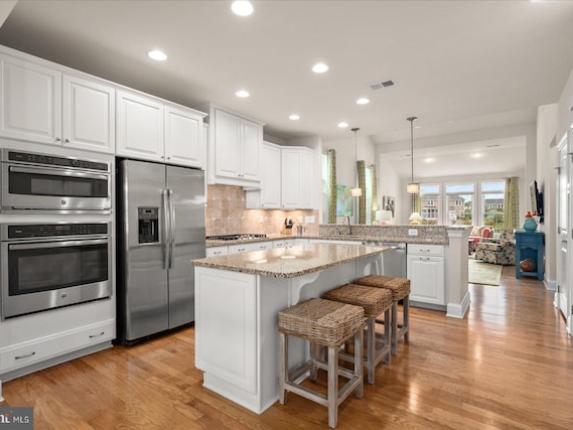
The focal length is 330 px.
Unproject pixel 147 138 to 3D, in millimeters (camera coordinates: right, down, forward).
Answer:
(-1345, -741, 3201)

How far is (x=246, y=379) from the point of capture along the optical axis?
6.62 ft

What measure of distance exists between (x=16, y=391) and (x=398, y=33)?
3.74 metres

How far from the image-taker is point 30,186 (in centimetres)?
240

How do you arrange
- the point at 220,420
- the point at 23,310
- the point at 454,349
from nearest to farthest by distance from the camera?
the point at 220,420 < the point at 23,310 < the point at 454,349

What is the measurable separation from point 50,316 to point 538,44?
14.6ft

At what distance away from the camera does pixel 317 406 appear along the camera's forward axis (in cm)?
205

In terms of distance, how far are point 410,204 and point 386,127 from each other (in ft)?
27.6

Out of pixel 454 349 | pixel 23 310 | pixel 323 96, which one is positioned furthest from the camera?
pixel 323 96

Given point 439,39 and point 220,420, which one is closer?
point 220,420

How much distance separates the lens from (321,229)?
563 centimetres

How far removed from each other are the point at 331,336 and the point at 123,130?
2.55 m

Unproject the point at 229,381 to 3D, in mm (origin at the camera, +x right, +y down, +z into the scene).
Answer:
(-366, 1060, 2109)

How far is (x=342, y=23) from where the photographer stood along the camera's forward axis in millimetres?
2426

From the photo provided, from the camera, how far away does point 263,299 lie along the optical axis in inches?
78.4

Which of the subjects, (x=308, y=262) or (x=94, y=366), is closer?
(x=308, y=262)

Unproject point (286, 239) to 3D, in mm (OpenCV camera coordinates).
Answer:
(1, 365, 4988)

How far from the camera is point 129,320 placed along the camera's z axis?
2961 millimetres

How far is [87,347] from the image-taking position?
2798mm

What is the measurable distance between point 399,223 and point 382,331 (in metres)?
9.83

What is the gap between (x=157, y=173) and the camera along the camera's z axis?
10.5ft

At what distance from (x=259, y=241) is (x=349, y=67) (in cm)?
238
